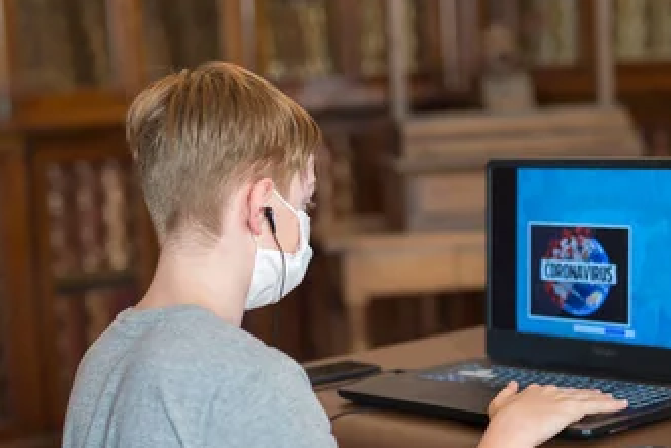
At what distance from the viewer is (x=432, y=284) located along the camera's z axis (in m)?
4.23

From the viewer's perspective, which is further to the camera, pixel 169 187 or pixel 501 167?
pixel 501 167

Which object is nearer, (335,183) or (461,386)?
(461,386)

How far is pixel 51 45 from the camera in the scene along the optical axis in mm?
4451

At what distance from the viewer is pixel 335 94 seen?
5.06 meters

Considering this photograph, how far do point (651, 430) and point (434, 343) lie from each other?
61cm

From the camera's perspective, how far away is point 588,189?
71.0 inches

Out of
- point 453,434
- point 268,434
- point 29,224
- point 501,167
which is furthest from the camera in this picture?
point 29,224

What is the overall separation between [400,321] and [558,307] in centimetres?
341

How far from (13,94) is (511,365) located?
9.00ft

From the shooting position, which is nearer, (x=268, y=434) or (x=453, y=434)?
(x=268, y=434)

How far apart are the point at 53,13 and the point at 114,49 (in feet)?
0.70

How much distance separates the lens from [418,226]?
4353 millimetres

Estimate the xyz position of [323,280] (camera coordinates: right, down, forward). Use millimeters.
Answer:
(-42, 194, 5122)

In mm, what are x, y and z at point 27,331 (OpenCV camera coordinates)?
(-913, 318, 4427)

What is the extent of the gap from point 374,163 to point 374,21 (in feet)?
1.61

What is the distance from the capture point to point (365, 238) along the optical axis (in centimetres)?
433

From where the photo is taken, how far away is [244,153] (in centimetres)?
142

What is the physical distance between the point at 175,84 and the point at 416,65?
3.95m

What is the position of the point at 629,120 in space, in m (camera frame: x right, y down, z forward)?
(0.90, -0.32, 4.58)

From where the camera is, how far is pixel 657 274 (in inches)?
69.0

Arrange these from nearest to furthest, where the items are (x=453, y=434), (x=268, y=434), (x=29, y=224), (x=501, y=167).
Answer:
(x=268, y=434) < (x=453, y=434) < (x=501, y=167) < (x=29, y=224)

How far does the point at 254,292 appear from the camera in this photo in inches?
60.4
